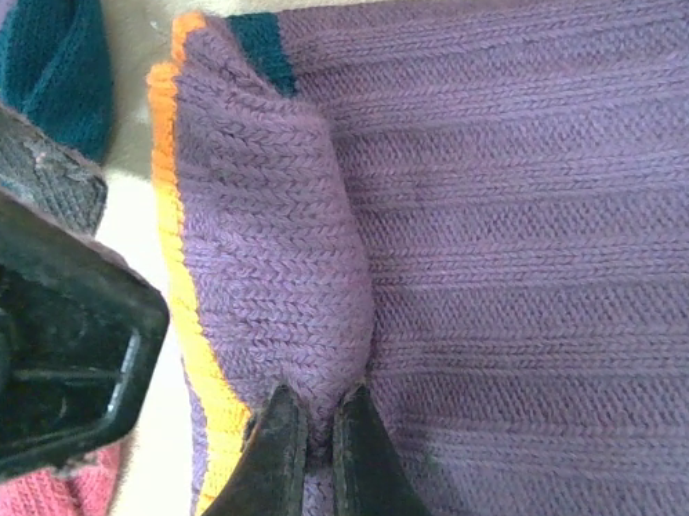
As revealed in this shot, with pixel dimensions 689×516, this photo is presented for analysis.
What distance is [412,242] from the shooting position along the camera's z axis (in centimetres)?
9.3

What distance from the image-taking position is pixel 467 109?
9.1 centimetres

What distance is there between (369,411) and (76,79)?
0.294ft

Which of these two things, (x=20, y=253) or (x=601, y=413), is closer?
(x=20, y=253)

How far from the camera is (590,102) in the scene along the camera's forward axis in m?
0.085

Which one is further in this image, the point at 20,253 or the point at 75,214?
the point at 75,214

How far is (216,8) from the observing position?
4.52 inches

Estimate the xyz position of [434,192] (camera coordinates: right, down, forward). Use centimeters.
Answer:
(1.5, -1.1, 9.2)

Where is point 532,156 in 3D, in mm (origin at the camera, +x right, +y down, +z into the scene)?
(30, -16, 88)

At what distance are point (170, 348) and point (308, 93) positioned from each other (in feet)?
0.211

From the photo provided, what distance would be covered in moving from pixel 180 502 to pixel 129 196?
70mm

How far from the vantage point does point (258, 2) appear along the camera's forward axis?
111 millimetres

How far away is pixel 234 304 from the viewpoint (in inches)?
3.38

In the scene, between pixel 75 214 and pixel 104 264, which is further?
pixel 75 214

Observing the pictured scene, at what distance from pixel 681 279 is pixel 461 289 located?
3.1cm

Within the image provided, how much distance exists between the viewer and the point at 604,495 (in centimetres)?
8.2

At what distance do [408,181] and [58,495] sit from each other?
97mm

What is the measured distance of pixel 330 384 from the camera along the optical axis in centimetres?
8.2

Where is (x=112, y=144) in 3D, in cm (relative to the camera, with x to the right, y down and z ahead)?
(-5.6, -2.7, 12.6)

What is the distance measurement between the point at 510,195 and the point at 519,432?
0.037m

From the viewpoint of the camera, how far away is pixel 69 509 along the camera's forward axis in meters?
0.115
